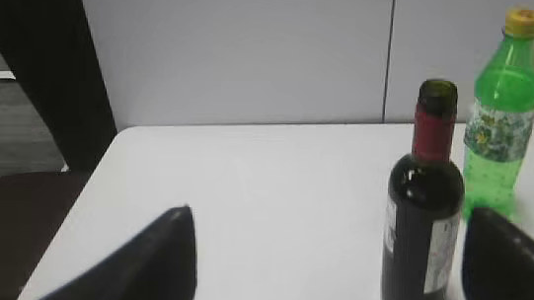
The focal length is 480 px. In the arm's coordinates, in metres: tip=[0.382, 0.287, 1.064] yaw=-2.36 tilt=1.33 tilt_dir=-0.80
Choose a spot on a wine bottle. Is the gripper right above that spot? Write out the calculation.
Wine bottle: at (422, 222)
Spot straight below the gripper: below the image
Error right in the image ≈ 0.086 m
Error up in the image ≈ 0.176 m
Image right, in the arm's axes = (cos(yaw), sin(yaw)) = (cos(-2.36), sin(-2.36)) = (-0.710, -0.704)
Image up, in the arm's axes = (-sin(yaw), cos(yaw)) = (0.704, -0.710)
Move = error right · image right + error up · image up = 0.086 · (-0.710, -0.704) + 0.176 · (0.704, -0.710) = (0.063, -0.186) m
Goal = tip + move = (0.382, 0.287) + (0.063, -0.186) = (0.445, 0.101) m
Length of the move = √(0.063² + (-0.186)²) = 0.196 m
Lined up (within 0.02 m)? 0.196 ≥ 0.02, so no
